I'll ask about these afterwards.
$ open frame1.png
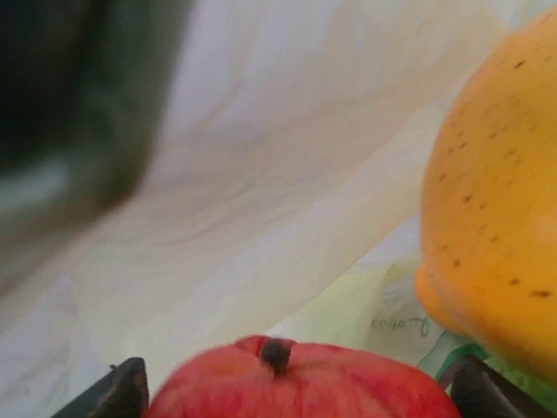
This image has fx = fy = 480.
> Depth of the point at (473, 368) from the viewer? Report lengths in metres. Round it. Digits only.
0.08
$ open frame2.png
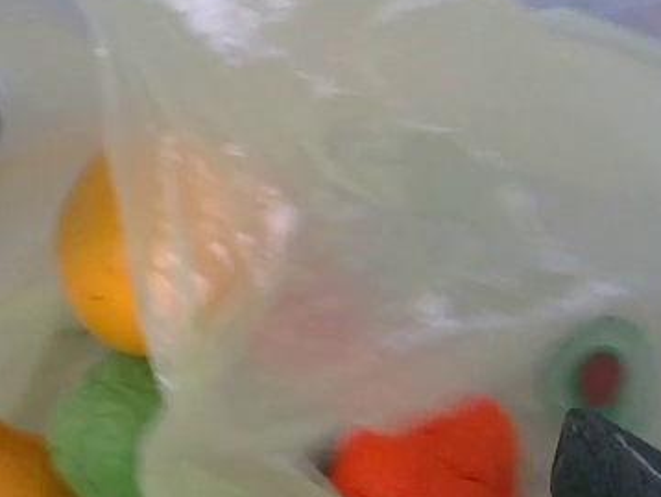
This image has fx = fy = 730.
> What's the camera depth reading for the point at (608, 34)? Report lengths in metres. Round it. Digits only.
0.39
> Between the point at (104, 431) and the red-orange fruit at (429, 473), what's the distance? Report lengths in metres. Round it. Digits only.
0.11
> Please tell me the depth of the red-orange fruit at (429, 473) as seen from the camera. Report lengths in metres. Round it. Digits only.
0.22
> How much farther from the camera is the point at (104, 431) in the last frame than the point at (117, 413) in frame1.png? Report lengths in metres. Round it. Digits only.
0.16
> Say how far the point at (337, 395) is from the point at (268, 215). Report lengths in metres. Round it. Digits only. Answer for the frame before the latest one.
0.26
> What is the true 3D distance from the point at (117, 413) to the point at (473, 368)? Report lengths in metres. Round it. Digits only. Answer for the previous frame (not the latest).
0.06
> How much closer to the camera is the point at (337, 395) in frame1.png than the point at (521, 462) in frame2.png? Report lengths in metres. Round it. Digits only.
0.19
